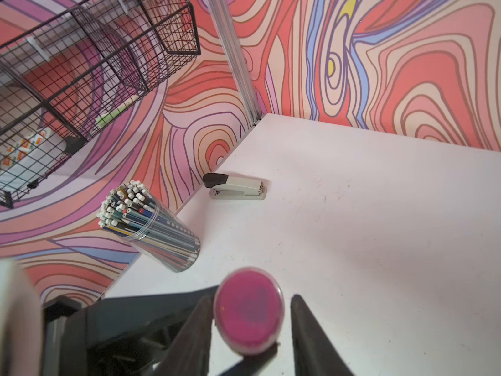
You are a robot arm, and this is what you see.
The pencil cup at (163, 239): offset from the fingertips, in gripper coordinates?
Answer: Left by 6.4in, down by 6.2in and forward by 9.3in
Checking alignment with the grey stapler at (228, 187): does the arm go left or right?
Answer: Left
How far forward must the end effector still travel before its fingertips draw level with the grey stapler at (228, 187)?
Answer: 14.6in
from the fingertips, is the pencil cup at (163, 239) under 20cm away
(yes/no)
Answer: No
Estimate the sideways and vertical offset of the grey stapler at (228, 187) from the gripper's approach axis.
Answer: Left by 2.4in and down by 5.0in
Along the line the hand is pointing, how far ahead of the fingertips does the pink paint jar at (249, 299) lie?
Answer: 0.3in
